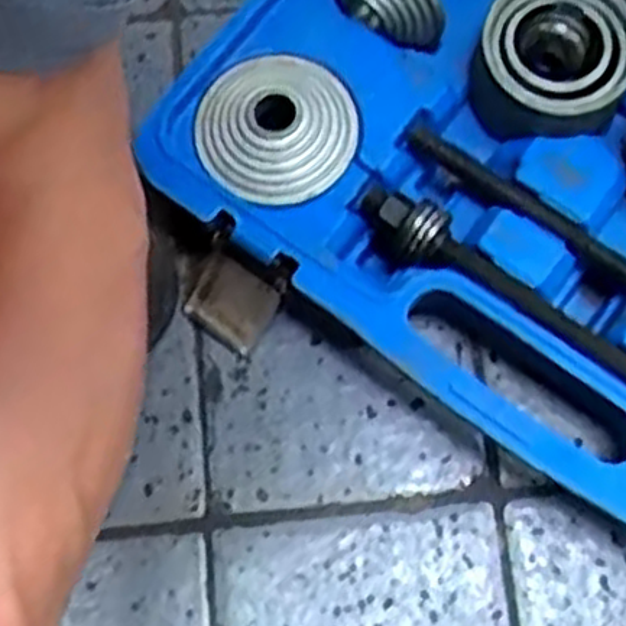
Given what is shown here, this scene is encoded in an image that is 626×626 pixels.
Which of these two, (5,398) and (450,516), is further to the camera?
(450,516)

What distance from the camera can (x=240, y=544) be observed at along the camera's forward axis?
0.527m

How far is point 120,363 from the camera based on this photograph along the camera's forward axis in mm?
337

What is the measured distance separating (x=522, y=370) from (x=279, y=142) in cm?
18.1

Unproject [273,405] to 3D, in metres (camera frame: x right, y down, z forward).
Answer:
(-0.022, 0.052, 0.548)

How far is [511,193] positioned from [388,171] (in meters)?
0.068

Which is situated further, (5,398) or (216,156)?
(216,156)

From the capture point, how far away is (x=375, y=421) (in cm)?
54.1

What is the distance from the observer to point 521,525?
524 millimetres

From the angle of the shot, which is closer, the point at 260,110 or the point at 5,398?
the point at 5,398

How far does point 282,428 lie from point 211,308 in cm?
7.9

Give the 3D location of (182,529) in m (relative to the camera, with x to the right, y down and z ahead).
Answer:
(-0.069, 0.115, 0.524)

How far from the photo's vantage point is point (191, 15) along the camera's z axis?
61.0cm

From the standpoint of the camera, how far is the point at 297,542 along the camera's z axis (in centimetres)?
52.6

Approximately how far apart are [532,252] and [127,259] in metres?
0.254

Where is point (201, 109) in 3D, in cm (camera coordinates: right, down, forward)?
(-6.1, -11.1, 54.0)

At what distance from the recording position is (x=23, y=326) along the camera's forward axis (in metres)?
0.322

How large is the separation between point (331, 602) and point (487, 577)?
8.3 centimetres

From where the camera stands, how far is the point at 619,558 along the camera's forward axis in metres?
0.515

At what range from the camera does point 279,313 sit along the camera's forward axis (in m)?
0.554

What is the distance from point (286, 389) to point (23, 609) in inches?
10.02
